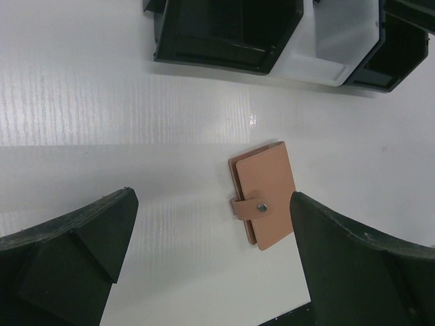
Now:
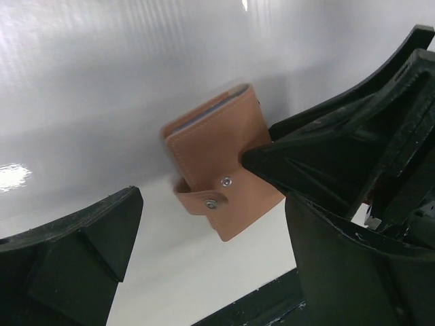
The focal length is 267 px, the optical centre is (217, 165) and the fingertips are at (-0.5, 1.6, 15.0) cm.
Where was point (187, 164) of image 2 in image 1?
[246, 181]
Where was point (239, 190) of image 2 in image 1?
[277, 205]
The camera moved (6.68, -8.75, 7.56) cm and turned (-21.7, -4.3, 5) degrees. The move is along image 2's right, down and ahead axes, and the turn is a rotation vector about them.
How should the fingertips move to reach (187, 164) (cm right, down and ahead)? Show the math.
Same point in image 1: (246, 181)
Lens distortion: small
With the camera's turn undone = (246, 181) rotated by (21.7, 4.3, -5) degrees = (266, 73)
Parallax in y = 73 - 164 = -91 px
Pixels from centre = 73 - 165 = -92 px
Depth = (focal length · move down - pixels from centre · move ahead) / parallax = (267 · (-8.75) - (-92) · 7.56) / (-91) = (-2336.25 - (-695.52)) / (-91) = -1640.73 / (-91) = 18.0 cm
Right of the camera = (x - centre x) · depth / focal length = (187 - 217) · 18.0 / 267 = -2.0 cm
Down from the camera = (y - centre y) · depth / focal length = (164 - 165) · 18.0 / 267 = -0.1 cm
Offset = (right, down, depth) - fingertips = (-2.0, -0.1, 18.0) - (-0.5, 1.6, 15.0) = (-1.5, -1.7, 3.0) cm
Between the fingers? no
